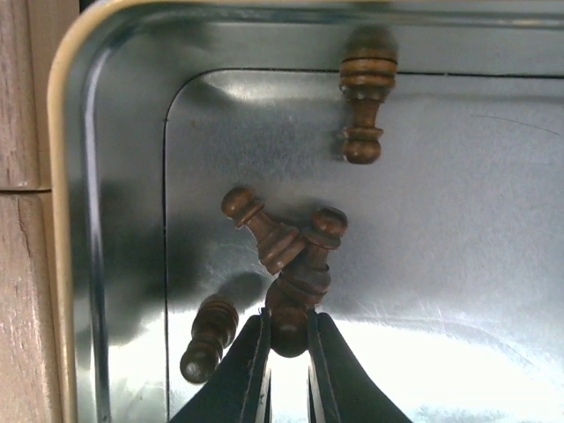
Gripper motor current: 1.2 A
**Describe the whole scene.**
Several dark brown wooden chess pieces that look like pawns lie in an open metal tin with a gold-coloured rim. Dark gripper fingers reach in from the bottom of the view. Light wood is visible along the left side.

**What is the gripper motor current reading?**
1.2 A

**what depth is the dark pawn at pixel column 308, row 269 at
A rough figure will do.**
~106 mm.

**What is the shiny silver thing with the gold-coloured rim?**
It is an open metal tin.

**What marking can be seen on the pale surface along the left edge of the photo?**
Wood grain

**does the spot at pixel column 430, row 247 sit closer to the lens than the metal tin at pixel column 62, row 175 does**
No.

**Under 55 mm from the camera, the spot at pixel column 150, row 233?**
No.

